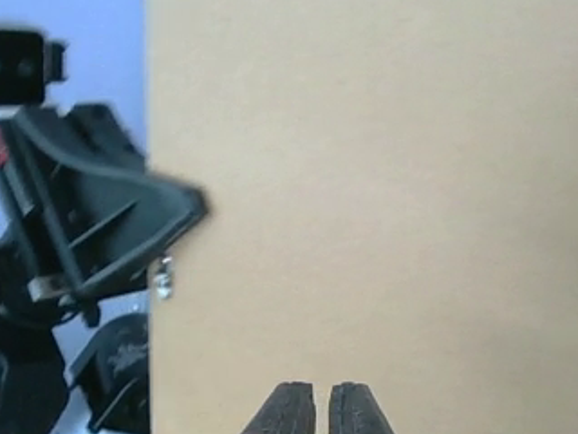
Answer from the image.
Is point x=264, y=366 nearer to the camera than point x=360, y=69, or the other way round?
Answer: Point x=360, y=69
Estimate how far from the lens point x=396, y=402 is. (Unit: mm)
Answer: 285mm
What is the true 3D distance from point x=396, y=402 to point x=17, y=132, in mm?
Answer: 230mm
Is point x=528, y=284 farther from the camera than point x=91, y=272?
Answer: No
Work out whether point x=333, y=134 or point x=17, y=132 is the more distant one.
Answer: Point x=17, y=132
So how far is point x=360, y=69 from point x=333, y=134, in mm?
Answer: 27mm
